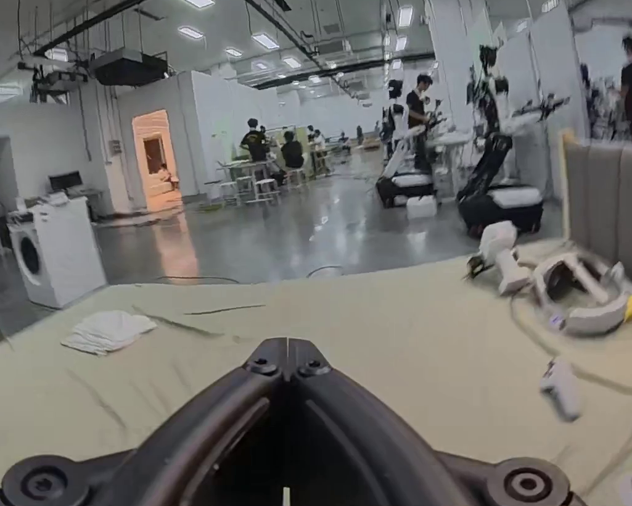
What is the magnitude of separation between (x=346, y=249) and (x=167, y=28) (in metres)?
7.509

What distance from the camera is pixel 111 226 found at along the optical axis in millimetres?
6292

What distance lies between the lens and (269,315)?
1035 mm

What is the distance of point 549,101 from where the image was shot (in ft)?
6.954

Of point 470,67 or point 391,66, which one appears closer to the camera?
point 470,67

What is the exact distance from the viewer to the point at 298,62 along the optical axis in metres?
7.262

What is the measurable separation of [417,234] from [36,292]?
11.333 ft

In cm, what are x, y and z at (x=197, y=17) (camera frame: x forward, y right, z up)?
(661.9, -277.8, 547.0)

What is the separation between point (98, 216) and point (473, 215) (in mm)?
7879

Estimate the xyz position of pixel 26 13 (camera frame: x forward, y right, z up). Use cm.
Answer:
(458.4, -641.1, 495.8)

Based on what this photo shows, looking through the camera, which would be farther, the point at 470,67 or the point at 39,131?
the point at 39,131

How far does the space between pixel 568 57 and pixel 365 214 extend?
278.3 centimetres

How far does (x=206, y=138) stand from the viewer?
6860 mm

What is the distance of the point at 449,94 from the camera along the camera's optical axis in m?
5.434

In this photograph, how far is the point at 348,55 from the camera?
7416mm

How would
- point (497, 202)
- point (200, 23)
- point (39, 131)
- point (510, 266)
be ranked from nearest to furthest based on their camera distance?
1. point (510, 266)
2. point (497, 202)
3. point (39, 131)
4. point (200, 23)

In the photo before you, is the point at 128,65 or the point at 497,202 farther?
the point at 128,65

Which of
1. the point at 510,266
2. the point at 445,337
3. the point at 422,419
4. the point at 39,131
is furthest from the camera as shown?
the point at 39,131

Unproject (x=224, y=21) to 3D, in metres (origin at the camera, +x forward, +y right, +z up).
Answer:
(6.739, -2.108, 5.337)

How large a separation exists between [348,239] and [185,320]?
2413 mm

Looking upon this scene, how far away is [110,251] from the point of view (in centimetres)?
435.8

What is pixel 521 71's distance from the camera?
3075 millimetres

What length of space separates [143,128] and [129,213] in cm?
201.6
